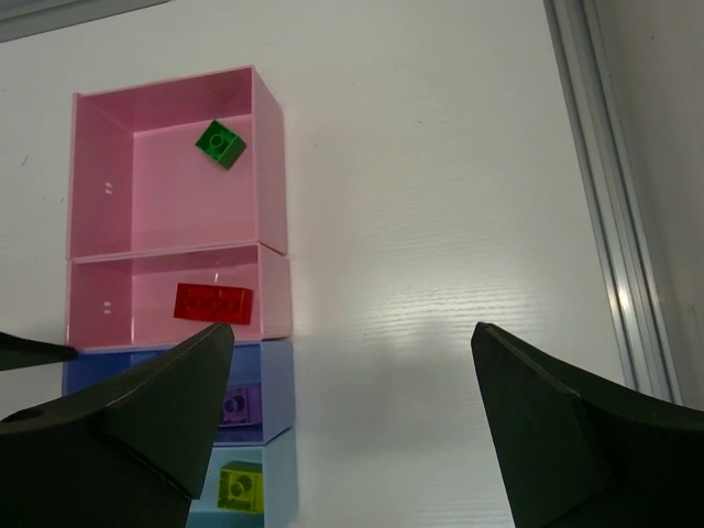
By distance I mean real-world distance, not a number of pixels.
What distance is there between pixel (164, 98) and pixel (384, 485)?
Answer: Somewhere around 38.8cm.
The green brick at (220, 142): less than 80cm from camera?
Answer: yes
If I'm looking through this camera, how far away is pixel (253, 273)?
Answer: The depth is 39.6cm.
